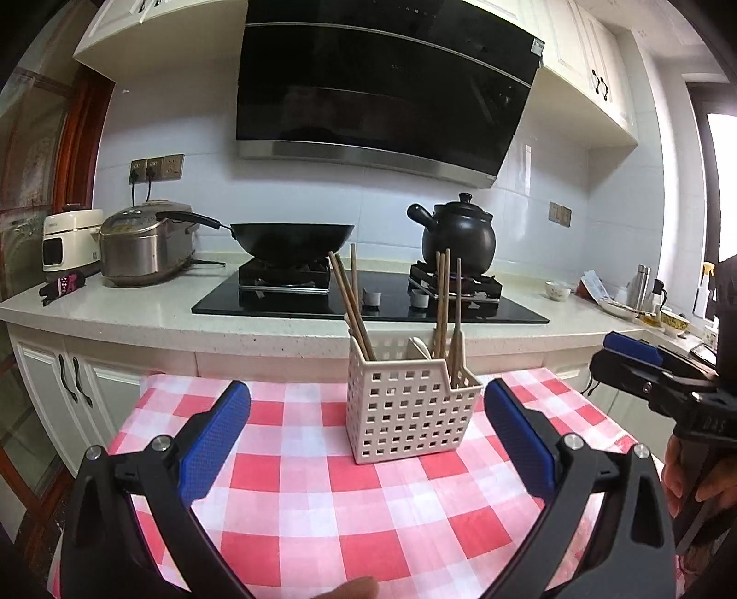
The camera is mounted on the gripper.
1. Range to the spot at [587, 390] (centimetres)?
67.2 centimetres.
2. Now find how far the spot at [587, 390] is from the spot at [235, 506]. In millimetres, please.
Best guess: 952 millimetres.
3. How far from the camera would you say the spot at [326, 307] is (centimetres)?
Somewhere near 54.6 centimetres.
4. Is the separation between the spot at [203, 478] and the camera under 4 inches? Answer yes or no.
yes
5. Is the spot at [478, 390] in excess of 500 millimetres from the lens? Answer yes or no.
no
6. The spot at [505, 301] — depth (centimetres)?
74.5 centimetres.
